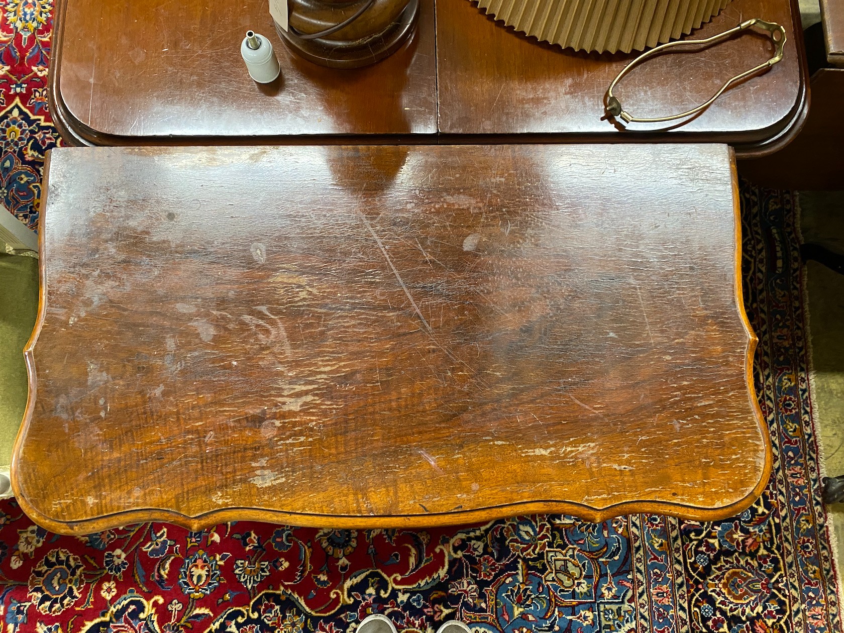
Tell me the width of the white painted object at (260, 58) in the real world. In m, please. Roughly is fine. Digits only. 0.03
